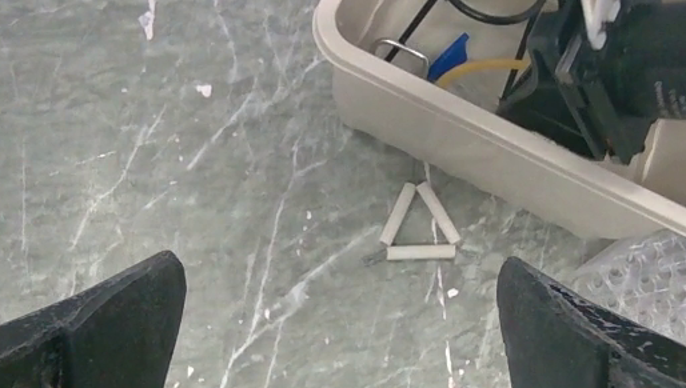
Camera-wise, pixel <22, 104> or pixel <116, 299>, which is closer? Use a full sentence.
Checking pixel <22, 104> against pixel <116, 299>, the one with less depth is pixel <116, 299>.

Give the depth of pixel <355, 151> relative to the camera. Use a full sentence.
Pixel <355, 151> lies at roughly 47.8 cm from the camera.

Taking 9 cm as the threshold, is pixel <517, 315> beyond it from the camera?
Yes.

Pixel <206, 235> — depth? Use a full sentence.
Pixel <206, 235> is at a depth of 44.6 cm.

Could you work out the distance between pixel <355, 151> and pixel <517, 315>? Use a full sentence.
Between pixel <355, 151> and pixel <517, 315>, the distance is 35.7 cm.

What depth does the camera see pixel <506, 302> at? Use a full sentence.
The distance between the lens and pixel <506, 302> is 13.6 cm.

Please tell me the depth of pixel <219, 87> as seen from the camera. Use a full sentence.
Pixel <219, 87> lies at roughly 48.1 cm from the camera.

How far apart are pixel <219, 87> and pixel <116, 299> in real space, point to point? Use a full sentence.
The direct distance between pixel <219, 87> and pixel <116, 299> works out to 39.2 cm.

